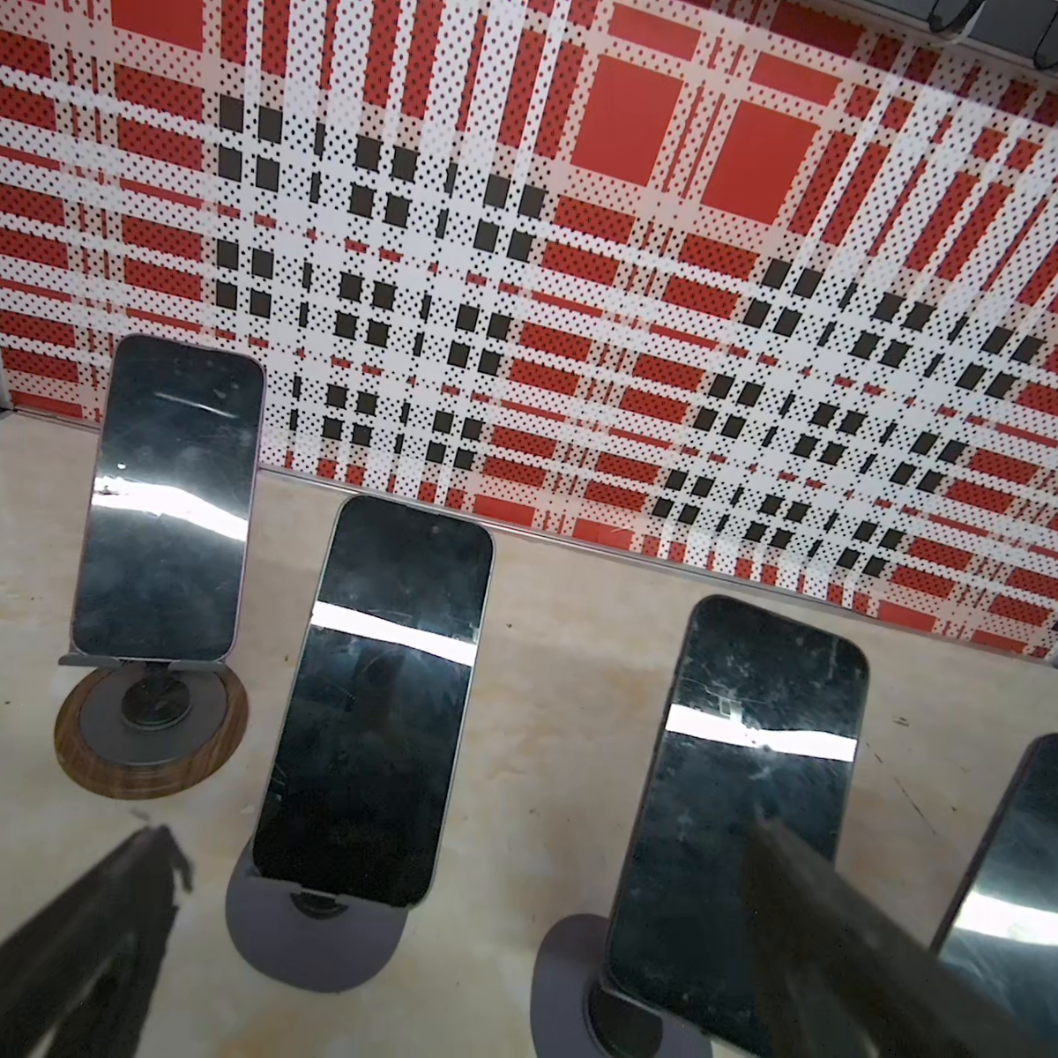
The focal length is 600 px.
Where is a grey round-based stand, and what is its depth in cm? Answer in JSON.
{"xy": [318, 942], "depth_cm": 26.0}
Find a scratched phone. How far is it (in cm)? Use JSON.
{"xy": [754, 755], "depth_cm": 23.5}
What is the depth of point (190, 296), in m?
0.548
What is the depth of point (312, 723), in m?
0.235
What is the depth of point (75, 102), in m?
0.472
